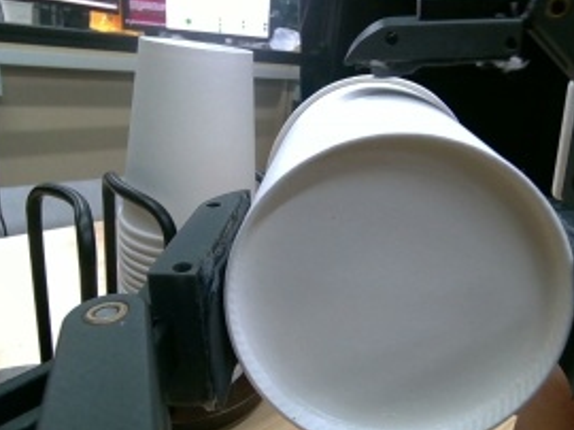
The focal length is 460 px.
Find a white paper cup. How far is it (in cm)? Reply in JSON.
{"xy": [400, 273], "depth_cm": 7.8}
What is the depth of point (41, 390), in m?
0.068
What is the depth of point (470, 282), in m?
0.078
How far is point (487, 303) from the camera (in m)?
0.079
